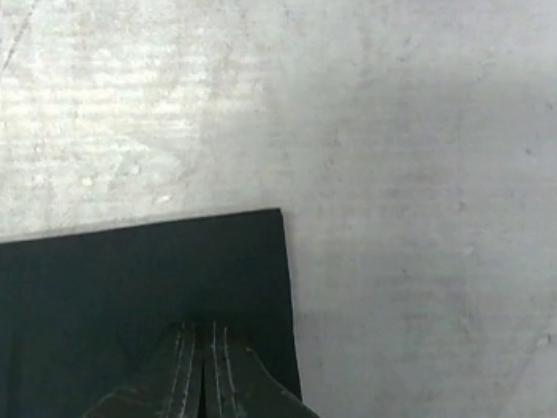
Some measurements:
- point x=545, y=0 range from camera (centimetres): 15.1
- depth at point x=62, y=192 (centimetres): 15.1
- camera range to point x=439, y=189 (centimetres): 15.4
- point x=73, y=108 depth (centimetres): 14.9
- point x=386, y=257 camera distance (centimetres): 15.5
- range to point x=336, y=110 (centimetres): 15.1
